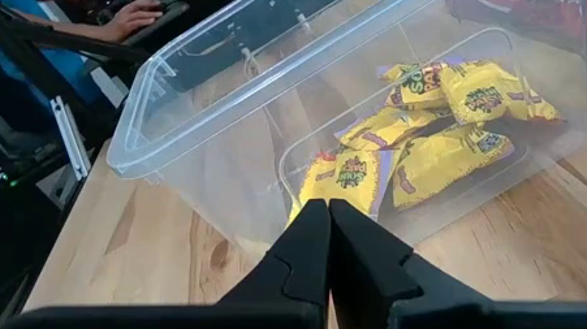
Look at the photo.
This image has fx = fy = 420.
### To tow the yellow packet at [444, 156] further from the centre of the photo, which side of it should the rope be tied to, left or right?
right

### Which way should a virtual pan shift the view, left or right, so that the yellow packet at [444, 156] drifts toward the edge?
left

